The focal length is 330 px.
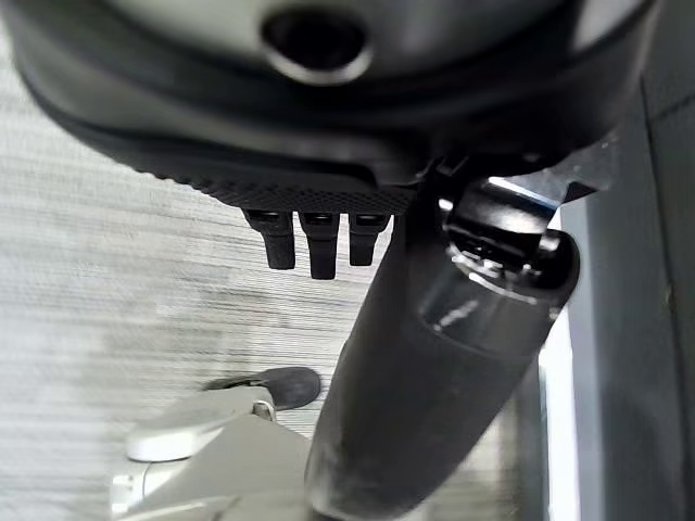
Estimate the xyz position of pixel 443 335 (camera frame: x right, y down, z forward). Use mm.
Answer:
(19, 15, 77)

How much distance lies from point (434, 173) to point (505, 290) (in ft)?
0.10

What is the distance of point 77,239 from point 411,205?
2.009ft

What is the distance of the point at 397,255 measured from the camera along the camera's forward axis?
86mm

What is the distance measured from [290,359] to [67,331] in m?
0.33

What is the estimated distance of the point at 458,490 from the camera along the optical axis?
0.62 metres

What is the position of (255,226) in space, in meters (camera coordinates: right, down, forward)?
(-0.042, -0.019, 0.129)

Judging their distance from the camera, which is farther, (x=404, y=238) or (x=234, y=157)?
(x=404, y=238)

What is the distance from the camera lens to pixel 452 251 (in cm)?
7.4

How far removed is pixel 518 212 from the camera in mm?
74

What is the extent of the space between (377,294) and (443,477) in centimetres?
6.2

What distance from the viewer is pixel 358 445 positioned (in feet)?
0.34

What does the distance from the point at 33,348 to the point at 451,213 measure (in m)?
0.64

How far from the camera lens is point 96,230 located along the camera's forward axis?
0.51 meters

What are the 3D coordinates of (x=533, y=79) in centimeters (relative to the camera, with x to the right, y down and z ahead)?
(2.3, -2.6, 4.5)

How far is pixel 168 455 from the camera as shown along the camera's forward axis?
0.27 meters

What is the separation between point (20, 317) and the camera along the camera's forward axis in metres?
0.47

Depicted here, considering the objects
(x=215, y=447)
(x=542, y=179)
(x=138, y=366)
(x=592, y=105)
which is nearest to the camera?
(x=592, y=105)

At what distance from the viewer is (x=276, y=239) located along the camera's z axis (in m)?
0.15

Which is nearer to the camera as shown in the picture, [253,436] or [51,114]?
[51,114]

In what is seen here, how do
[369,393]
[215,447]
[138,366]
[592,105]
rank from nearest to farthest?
[592,105] → [369,393] → [215,447] → [138,366]

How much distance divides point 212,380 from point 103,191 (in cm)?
34.3

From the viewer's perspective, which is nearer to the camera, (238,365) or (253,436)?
(253,436)
